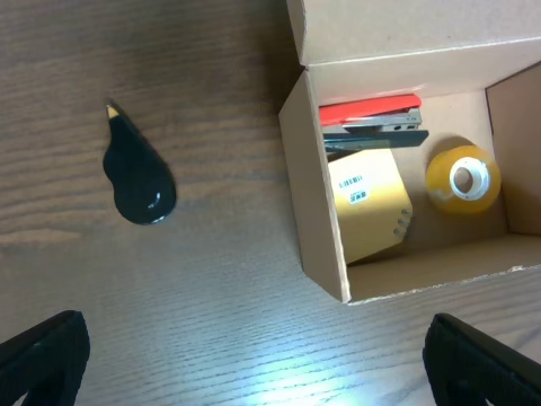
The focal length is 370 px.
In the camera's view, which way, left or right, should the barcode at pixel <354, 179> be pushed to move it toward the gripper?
left
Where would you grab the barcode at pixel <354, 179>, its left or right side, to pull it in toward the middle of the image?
left
